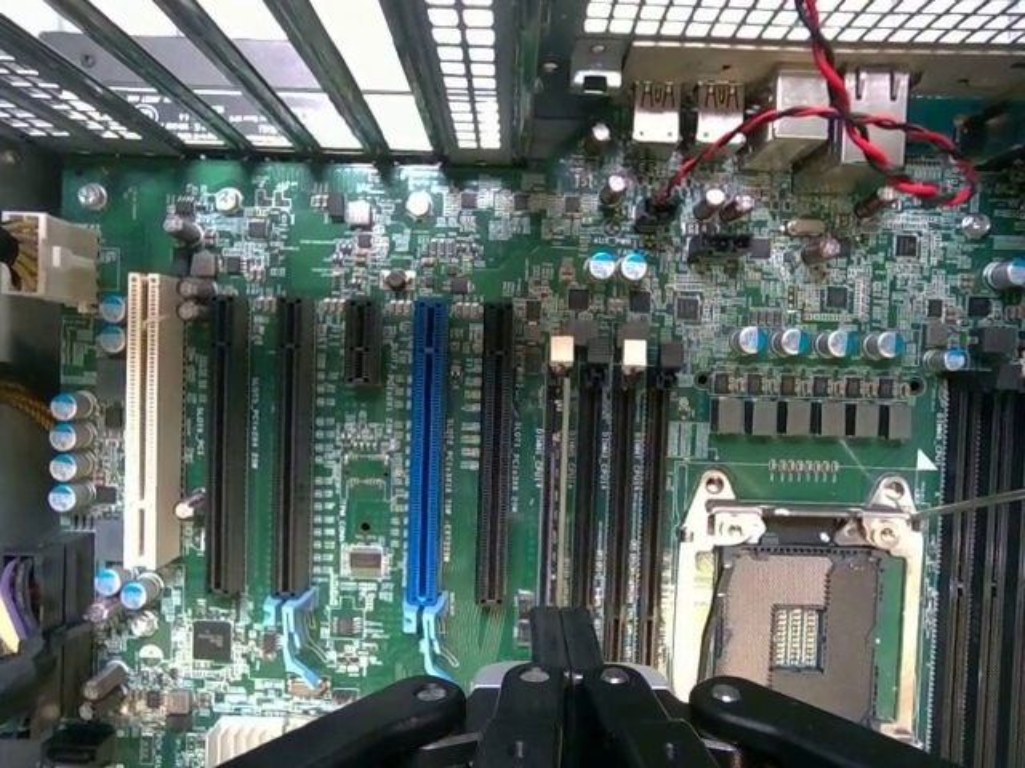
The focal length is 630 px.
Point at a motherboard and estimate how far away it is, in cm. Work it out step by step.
Location: (401, 407)
Endpoints: (68, 455), (948, 425)
Size in the image = √((948 - 68)² + (455 - 425)²) = 881 px
True size ≈ 27.0 cm
Distance from the camera = focal length × true size / size in the image = 630 × 27.0 / 881 = 19.3 cm
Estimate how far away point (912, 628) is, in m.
0.195
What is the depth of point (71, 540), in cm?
18.6
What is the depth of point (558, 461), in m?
0.194
